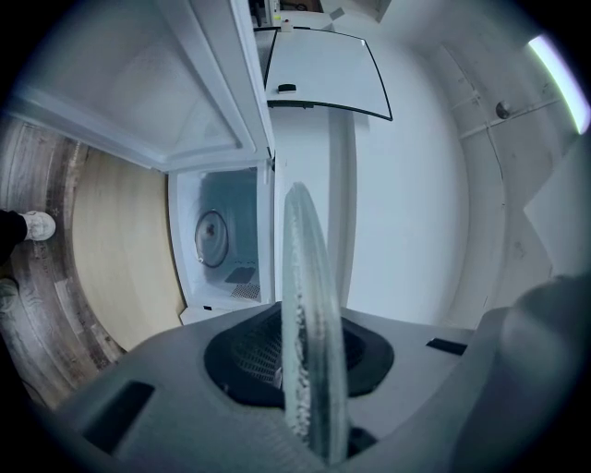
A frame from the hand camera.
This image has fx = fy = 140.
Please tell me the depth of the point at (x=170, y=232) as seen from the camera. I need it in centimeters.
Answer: It's roughly 26.2 cm from the lens.
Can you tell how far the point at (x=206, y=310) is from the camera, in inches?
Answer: Approximately 11.3 in.
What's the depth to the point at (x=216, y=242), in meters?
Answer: 0.426 m.
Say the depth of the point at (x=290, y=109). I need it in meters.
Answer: 0.908 m from the camera.
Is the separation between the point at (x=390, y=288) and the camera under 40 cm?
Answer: no
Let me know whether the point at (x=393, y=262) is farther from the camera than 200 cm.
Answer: no
